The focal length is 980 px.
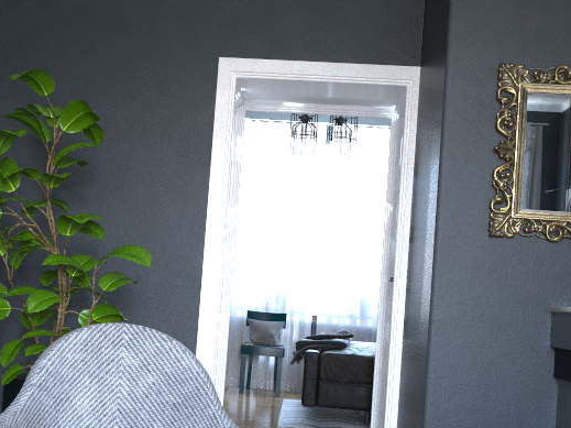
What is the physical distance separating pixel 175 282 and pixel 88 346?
3.14 meters

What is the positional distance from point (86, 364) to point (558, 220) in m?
2.61

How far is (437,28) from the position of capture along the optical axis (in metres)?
4.93

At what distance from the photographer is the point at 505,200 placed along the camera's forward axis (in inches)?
173

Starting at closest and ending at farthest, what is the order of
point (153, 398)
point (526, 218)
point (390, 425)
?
1. point (153, 398)
2. point (526, 218)
3. point (390, 425)

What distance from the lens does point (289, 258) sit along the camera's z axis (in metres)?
10.1

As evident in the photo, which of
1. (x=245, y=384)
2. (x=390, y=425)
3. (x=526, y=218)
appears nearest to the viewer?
(x=526, y=218)

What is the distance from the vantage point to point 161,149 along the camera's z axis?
562 cm

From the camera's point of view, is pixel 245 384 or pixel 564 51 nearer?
pixel 564 51

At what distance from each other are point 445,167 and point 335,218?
5.66 meters

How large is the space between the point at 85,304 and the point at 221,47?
168 cm

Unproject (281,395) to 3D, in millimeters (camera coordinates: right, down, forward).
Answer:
(-46, 1772, 9516)

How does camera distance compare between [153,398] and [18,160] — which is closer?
[153,398]

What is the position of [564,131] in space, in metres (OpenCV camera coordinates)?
(1.21, -0.36, 4.42)

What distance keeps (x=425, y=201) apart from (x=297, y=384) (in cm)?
541

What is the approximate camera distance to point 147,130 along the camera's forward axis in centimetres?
563

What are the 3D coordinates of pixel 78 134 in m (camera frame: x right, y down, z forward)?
(-1.21, -0.46, 5.64)

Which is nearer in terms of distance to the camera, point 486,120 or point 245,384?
point 486,120

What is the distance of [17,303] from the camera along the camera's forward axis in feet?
18.2

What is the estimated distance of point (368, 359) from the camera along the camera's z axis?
732 cm

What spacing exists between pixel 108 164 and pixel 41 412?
11.3ft

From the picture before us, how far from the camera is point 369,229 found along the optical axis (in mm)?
10089

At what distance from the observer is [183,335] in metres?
5.52
